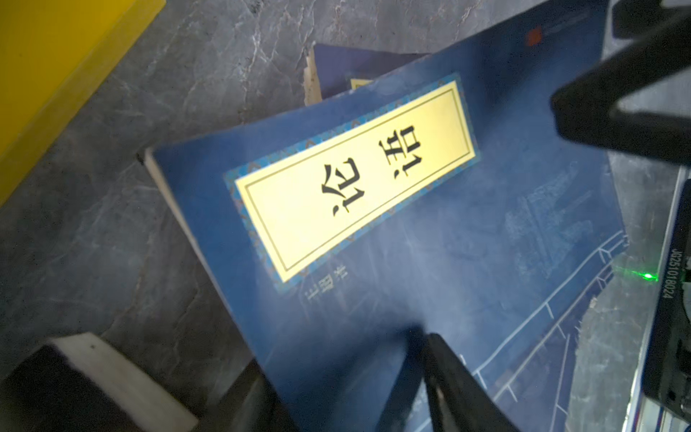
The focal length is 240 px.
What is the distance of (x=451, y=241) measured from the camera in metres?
0.10

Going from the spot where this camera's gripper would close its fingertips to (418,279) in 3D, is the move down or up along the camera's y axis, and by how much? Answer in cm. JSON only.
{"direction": "up", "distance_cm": 2.7}

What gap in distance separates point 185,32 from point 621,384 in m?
0.35

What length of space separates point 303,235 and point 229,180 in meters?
0.03

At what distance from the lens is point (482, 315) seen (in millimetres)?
105

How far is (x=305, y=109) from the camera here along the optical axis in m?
0.07

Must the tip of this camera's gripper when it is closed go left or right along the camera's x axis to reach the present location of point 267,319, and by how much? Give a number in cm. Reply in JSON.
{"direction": "left", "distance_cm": 2.2}

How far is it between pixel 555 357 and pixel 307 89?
19.9 cm

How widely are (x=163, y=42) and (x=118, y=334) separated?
4.89 inches

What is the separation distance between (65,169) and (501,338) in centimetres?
19.9

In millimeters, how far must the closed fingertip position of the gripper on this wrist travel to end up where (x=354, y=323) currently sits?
21

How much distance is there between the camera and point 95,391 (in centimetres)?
8.5

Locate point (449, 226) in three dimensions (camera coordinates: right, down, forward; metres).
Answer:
(0.041, 0.005, 0.100)

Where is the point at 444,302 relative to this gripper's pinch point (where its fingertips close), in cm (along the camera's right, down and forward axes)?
(3.8, -1.7, 0.3)

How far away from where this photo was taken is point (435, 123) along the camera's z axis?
9.6 cm

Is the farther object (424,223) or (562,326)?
(562,326)

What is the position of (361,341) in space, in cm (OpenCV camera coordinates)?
(0.4, 4.1, 8.2)

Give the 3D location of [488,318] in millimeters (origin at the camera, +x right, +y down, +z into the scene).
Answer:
(60, 43, 106)

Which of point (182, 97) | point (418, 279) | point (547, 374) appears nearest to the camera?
point (418, 279)

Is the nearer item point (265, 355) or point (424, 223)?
point (265, 355)

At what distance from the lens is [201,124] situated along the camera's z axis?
11.7 centimetres

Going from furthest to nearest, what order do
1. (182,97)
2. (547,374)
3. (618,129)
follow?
(547,374) > (182,97) > (618,129)

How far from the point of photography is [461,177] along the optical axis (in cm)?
10.2

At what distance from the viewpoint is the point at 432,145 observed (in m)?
0.10

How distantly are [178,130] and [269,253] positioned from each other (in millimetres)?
87

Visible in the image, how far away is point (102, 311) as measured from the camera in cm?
10.1

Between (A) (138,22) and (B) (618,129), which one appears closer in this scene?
(B) (618,129)
